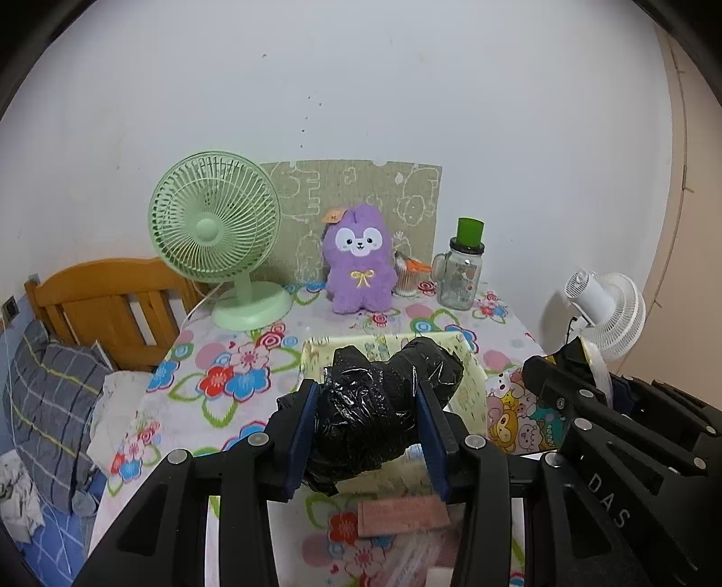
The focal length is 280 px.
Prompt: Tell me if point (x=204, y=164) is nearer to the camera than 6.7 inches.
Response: No.

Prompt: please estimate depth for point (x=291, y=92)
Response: 16.2 inches.

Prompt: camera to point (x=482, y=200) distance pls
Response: 22.8 inches.

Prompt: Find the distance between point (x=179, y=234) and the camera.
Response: 13.1 inches.

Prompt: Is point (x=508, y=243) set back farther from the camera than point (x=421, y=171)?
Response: Yes.

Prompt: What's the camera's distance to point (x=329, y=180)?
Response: 20.9 inches.

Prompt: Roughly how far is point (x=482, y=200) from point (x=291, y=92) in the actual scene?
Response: 19.4 inches.

